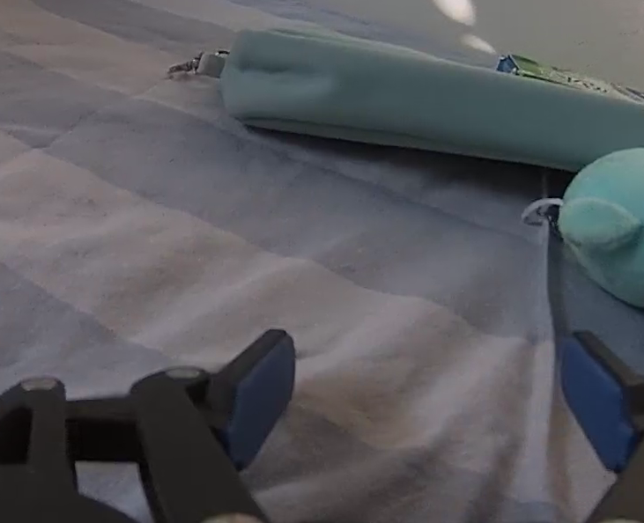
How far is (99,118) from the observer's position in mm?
274

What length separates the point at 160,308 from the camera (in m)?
0.19

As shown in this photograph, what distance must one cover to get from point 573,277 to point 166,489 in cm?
20.2

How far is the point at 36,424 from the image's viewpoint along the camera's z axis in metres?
0.09

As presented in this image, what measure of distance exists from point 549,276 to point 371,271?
67 millimetres

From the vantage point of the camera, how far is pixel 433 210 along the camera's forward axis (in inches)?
10.17

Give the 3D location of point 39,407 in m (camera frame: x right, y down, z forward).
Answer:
(-0.043, 0.023, 0.092)

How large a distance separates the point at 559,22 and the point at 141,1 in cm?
29.3

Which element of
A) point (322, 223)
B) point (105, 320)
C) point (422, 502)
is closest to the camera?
point (422, 502)

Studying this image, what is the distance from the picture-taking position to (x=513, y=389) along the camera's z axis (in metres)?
0.19

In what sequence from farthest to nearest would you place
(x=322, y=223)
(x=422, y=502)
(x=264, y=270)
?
(x=322, y=223) → (x=264, y=270) → (x=422, y=502)

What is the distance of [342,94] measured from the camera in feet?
0.84

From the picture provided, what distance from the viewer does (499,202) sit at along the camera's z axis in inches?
10.75

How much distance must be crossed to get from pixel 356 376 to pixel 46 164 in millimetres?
146

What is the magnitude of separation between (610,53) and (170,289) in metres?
0.37

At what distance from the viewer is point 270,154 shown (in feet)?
0.90

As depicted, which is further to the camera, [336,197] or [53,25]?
[53,25]

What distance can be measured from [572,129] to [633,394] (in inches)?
6.86

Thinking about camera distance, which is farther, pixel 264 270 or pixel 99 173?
pixel 99 173

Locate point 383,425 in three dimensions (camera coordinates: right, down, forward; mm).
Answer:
(15, 44, 170)

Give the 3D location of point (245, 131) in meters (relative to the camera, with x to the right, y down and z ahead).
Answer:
(-0.034, -0.056, 0.285)

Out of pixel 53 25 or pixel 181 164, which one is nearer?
pixel 181 164

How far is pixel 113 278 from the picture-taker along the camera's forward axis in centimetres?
19.7
